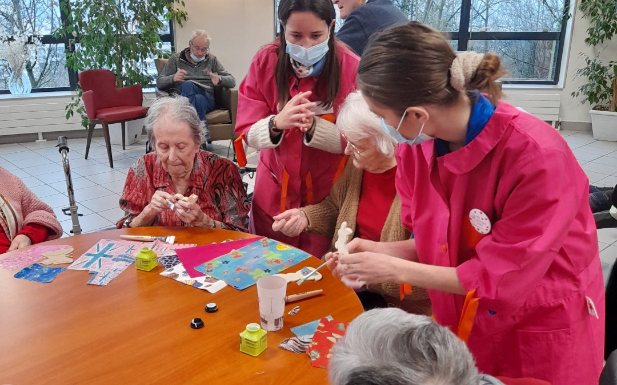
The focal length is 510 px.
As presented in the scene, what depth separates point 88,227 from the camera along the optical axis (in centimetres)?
423

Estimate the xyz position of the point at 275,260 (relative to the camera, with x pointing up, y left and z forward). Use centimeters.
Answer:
(-26, 13, 196)

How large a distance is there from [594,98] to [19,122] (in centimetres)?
797

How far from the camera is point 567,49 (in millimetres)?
7594

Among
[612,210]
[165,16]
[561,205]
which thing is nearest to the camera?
[561,205]

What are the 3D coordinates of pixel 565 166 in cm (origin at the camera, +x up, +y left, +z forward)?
(6, -58, 117)

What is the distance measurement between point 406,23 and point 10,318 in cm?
144

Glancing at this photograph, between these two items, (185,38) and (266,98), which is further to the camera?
(185,38)

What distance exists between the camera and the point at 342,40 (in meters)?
2.65

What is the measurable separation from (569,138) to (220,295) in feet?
22.9

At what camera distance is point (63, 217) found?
14.7ft

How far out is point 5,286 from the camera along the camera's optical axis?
1755mm

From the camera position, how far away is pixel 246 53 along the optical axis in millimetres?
7902

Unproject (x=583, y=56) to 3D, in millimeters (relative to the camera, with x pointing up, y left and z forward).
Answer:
(1981, -4009, 7469)

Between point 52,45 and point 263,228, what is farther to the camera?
point 52,45

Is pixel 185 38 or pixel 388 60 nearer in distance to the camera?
pixel 388 60

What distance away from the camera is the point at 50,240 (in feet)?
6.98

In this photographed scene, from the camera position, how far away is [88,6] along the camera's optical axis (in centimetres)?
646

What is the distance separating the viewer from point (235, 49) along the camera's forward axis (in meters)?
7.84

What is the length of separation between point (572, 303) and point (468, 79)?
62cm

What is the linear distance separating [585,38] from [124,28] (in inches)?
253

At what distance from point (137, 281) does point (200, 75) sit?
5.24 meters

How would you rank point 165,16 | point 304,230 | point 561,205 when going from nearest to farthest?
point 561,205 < point 304,230 < point 165,16
